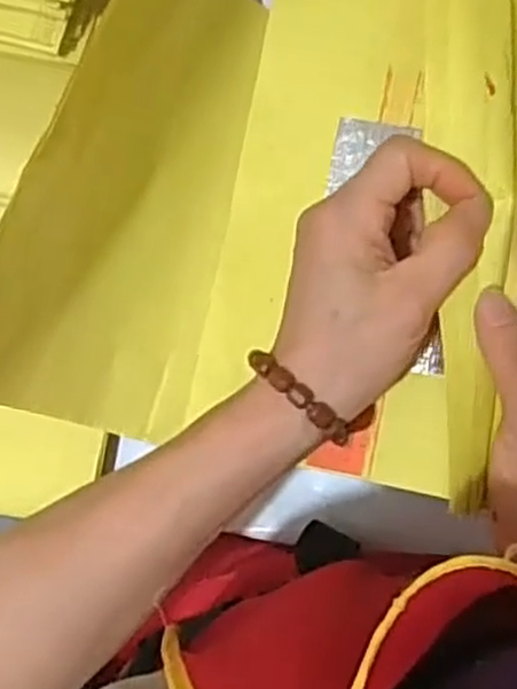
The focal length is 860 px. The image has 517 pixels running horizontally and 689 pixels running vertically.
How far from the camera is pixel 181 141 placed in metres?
0.439

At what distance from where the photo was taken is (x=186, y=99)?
1.410 feet

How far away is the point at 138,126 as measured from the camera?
408mm

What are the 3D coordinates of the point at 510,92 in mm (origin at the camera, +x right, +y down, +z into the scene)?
(96, -96, 321)

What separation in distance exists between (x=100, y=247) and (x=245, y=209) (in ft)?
0.250

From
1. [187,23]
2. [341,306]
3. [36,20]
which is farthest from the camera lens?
[187,23]

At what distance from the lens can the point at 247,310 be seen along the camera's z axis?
1.255 ft

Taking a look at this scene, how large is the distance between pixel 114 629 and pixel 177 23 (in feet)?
0.870

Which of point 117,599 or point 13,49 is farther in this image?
point 13,49

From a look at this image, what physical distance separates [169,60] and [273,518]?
231 mm

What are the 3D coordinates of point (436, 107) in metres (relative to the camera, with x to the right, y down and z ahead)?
(0.069, -0.092, 0.328)

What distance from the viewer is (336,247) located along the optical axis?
308 mm

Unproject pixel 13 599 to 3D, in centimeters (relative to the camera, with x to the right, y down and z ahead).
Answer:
(-8.4, 8.7, 30.8)

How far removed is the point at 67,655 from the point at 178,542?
0.053 metres

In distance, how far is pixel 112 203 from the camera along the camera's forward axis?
0.413 meters

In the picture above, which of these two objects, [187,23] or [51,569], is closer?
[51,569]

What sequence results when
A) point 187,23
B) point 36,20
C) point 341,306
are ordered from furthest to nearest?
point 187,23 → point 36,20 → point 341,306

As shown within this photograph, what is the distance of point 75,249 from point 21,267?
0.126ft

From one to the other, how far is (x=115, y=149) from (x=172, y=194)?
0.051 metres

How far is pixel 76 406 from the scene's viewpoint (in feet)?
1.390

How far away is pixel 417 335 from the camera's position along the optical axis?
1.025 ft

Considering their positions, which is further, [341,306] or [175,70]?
[175,70]

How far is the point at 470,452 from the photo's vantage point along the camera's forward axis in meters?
0.319
